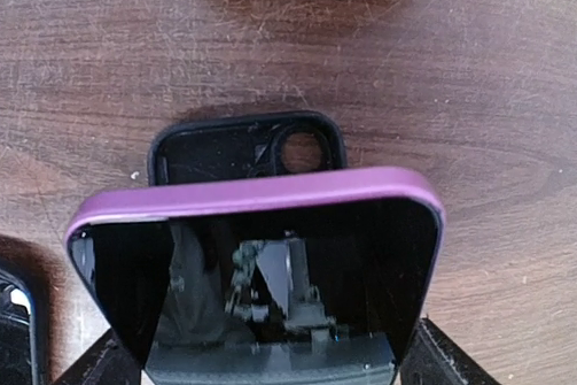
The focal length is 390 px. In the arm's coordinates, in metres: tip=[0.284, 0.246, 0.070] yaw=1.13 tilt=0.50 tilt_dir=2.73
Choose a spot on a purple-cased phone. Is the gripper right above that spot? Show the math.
Purple-cased phone: at (341, 186)
Spot straight below the gripper: (272, 347)
Error right in the image ≈ 0.011 m
Error up in the image ≈ 0.044 m
Image right, in the arm's axes = (cos(yaw), sin(yaw)) = (cos(1.13), sin(1.13)) = (0.427, 0.904)
Image up, in the arm's axes = (-sin(yaw), cos(yaw)) = (-0.904, 0.427)
Move = error right · image right + error up · image up = 0.011 · (0.427, 0.904) + 0.044 · (-0.904, 0.427) = (-0.035, 0.029) m
Goal = tip + move = (0.284, 0.246) + (-0.035, 0.029) = (0.249, 0.275) m
Distance to move = √((-0.035)² + 0.029²) = 0.045 m
Lined up (within 0.02 m)? 0.045 ≥ 0.02, so no
